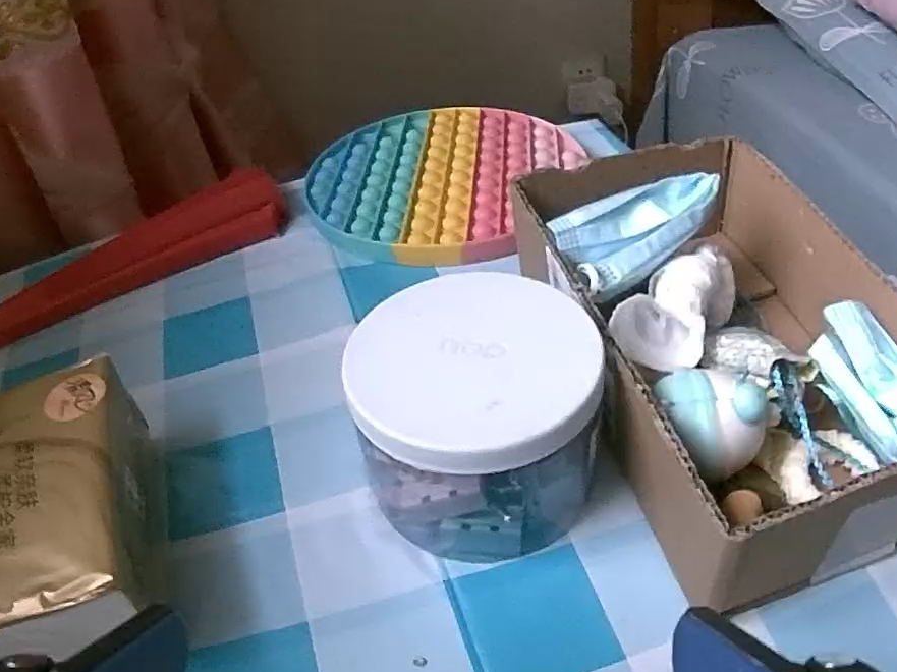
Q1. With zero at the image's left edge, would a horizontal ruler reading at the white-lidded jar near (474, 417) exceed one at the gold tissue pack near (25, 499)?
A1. yes

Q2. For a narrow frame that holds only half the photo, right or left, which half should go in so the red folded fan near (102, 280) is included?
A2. left

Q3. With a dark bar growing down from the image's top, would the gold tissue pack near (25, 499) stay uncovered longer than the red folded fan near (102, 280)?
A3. yes

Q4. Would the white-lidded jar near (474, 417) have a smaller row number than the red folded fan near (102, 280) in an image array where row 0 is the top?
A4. no

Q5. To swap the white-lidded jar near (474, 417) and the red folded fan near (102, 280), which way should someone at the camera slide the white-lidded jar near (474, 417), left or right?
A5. left

